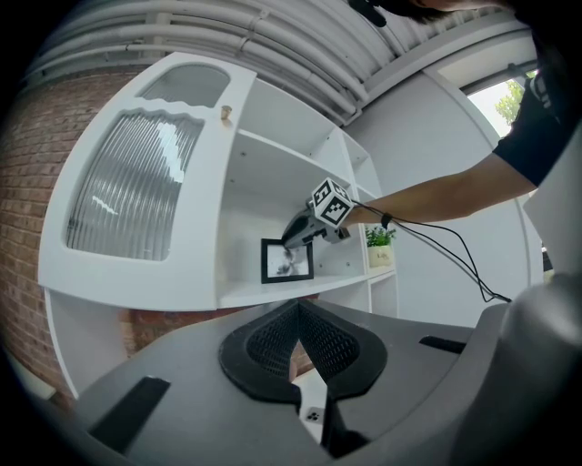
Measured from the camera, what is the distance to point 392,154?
834 mm

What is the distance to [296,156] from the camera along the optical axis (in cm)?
32.3

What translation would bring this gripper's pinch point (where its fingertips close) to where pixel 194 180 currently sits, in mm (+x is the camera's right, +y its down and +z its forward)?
(-148, -126, 55)

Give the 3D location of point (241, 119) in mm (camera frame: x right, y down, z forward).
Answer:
(-212, -461, 456)

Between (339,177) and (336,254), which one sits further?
(336,254)

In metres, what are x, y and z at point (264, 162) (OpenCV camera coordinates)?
(-0.075, -0.181, 0.335)

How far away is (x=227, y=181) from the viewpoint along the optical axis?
0.396m

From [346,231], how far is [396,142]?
103.9 centimetres

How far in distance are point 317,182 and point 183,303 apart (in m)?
0.454

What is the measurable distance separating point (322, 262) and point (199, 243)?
0.457 m

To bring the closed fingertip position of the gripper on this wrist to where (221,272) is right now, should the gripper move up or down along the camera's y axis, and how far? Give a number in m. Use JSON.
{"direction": "down", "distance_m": 0.070}

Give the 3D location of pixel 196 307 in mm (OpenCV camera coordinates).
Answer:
(-116, 92, 135)

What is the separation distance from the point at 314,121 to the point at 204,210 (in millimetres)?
596

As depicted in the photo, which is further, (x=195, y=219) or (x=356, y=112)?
(x=356, y=112)

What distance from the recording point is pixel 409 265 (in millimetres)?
706

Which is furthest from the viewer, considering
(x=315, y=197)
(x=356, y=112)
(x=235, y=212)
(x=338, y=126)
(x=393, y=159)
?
(x=338, y=126)

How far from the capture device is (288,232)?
0.376 meters

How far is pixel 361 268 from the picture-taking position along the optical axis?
391 mm

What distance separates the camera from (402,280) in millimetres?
730

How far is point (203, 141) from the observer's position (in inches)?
7.07

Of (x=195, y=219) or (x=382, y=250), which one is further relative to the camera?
(x=382, y=250)

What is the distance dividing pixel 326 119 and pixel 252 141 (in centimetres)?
43.2

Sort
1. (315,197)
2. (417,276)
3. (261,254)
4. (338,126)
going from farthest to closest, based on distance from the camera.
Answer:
(338,126), (417,276), (261,254), (315,197)

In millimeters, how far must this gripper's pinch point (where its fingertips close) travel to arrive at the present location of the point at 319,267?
450

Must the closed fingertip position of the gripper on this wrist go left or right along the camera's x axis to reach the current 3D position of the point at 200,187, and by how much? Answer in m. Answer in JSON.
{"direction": "left", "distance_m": 0.139}

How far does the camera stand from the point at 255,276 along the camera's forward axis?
1.443 ft

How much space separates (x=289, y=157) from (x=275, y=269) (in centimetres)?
29.3
